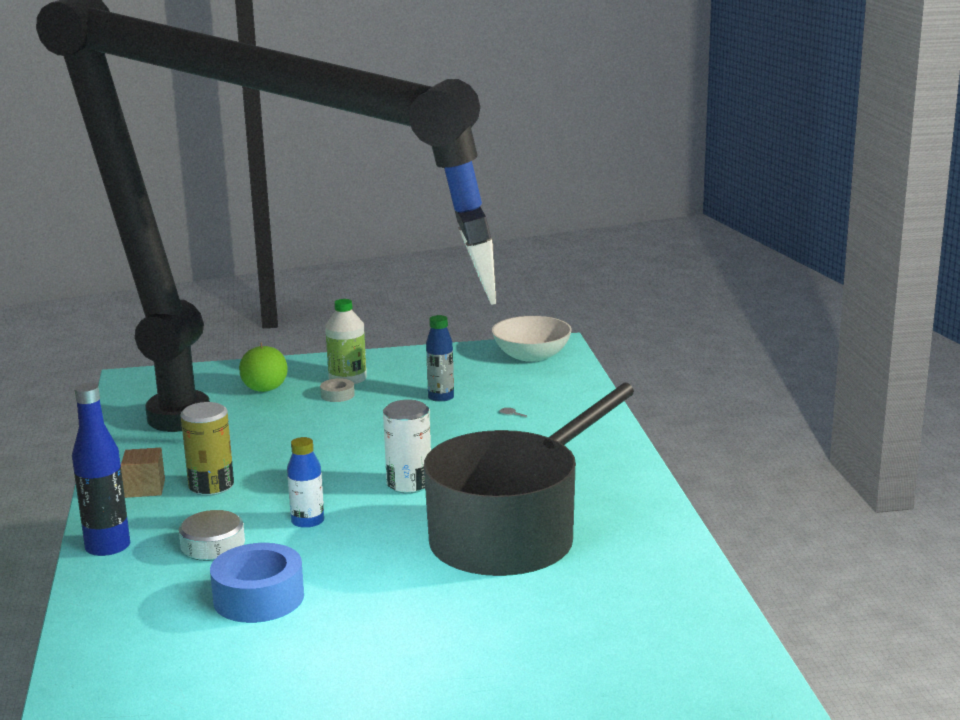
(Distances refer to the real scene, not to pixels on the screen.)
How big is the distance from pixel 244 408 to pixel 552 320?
1.920 ft

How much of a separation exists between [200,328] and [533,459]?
62.8 centimetres

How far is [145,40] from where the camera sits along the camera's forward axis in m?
2.024

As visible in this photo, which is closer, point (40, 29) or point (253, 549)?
point (253, 549)

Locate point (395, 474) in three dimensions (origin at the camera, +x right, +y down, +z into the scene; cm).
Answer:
(-12.1, 16.4, 202.0)

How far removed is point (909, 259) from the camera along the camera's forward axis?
3.145m

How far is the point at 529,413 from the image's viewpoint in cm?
228.3

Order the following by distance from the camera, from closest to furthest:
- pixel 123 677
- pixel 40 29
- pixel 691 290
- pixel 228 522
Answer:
1. pixel 123 677
2. pixel 228 522
3. pixel 40 29
4. pixel 691 290

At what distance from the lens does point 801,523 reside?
3341 mm

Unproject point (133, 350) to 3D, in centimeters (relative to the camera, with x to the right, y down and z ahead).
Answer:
(-109.9, -3.0, 448.5)

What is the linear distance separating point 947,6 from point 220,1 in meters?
2.680

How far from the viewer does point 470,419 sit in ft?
7.435

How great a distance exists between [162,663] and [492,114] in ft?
12.817

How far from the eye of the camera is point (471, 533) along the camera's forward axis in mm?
1795

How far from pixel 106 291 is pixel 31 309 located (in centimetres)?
27.3

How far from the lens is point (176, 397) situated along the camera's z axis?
2.243 metres

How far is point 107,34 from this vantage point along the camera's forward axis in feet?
6.688

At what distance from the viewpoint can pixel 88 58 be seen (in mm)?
2071

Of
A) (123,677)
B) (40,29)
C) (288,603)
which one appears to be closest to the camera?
(123,677)

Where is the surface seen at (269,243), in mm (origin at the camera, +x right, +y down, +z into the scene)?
(-676, -374, 4538)

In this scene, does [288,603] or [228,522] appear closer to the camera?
[288,603]

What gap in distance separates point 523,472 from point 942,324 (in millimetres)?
2864
